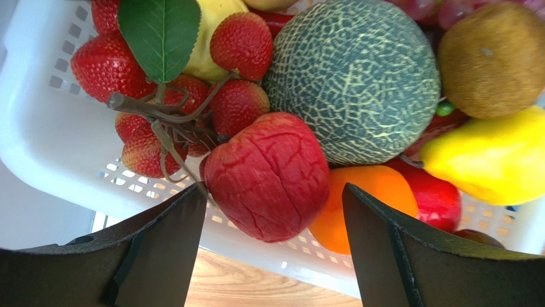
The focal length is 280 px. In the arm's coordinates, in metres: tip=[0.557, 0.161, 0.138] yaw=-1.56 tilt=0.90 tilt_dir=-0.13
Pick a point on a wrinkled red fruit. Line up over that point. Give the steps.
Wrinkled red fruit: at (268, 176)
Going straight down, the gripper lands at: (275, 191)
Gap right in the image: about -0.007 m
Gap up in the image: about 0.010 m
Image right, in the arm's axes = (cos(yaw), sin(yaw)) = (cos(-1.56), sin(-1.56)) = (0.011, -1.000)
Image up, in the arm's axes = (-sin(yaw), cos(yaw)) = (1.000, 0.011)
Move = gap right * image right + gap up * image up = -0.007 * (0.011, -1.000) + 0.010 * (1.000, 0.011) = (0.010, 0.007) m
Target = tip + move = (0.557, 0.161) + (0.010, 0.007) = (0.567, 0.168) m
Distance to move = sqrt(0.010^2 + 0.007^2) = 0.012 m
Lined up before the move (within 0.02 m)? 0.012 < 0.02, so yes
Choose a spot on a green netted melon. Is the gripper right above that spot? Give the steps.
Green netted melon: at (351, 76)
Going straight down, the gripper lands at: (275, 191)
Gap right in the image: about 0.040 m
Gap up in the image: about 0.062 m
Image right, in the arm's axes = (cos(yaw), sin(yaw)) = (cos(-1.56), sin(-1.56)) = (0.011, -1.000)
Image up, in the arm's axes = (-sin(yaw), cos(yaw)) = (1.000, 0.011)
Move = gap right * image right + gap up * image up = 0.040 * (0.011, -1.000) + 0.062 * (1.000, 0.011) = (0.062, -0.039) m
Target = tip + move = (0.557, 0.161) + (0.062, -0.039) = (0.619, 0.122) m
Distance to move = sqrt(0.062^2 + (-0.039)^2) = 0.073 m
Lined up (within 0.02 m)? 0.073 >= 0.02, so no
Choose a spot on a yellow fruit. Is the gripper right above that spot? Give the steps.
Yellow fruit: at (492, 154)
Going straight down, the gripper lands at: (275, 191)
Gap right in the image: about 0.140 m
Gap up in the image: about 0.021 m
Image right, in the arm's axes = (cos(yaw), sin(yaw)) = (cos(-1.56), sin(-1.56)) = (0.011, -1.000)
Image up, in the arm's axes = (-sin(yaw), cos(yaw)) = (1.000, 0.011)
Move = gap right * image right + gap up * image up = 0.140 * (0.011, -1.000) + 0.021 * (1.000, 0.011) = (0.023, -0.140) m
Target = tip + move = (0.557, 0.161) + (0.023, -0.140) = (0.580, 0.021) m
Distance to move = sqrt(0.023^2 + (-0.140)^2) = 0.142 m
Lined up (within 0.02 m)? 0.142 >= 0.02, so no
